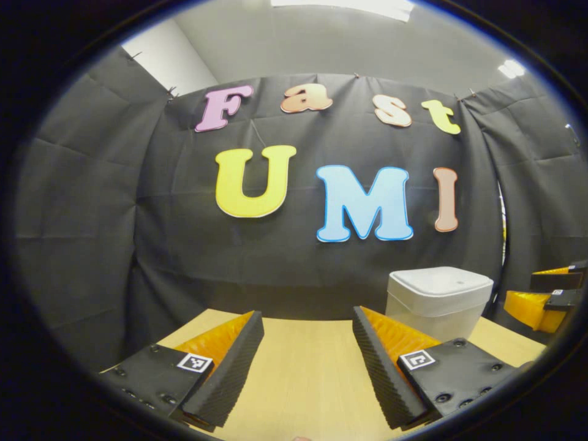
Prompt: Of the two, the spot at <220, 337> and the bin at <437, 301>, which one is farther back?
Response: The bin at <437, 301> lies farther out.

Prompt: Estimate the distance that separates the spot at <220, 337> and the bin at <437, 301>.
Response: ~29.9 cm

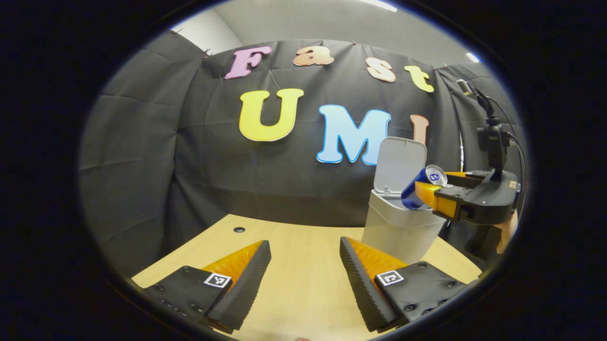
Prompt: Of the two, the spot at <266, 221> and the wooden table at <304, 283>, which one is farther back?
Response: The spot at <266, 221> lies farther out.

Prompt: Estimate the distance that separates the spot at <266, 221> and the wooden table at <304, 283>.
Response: ~48.4 cm

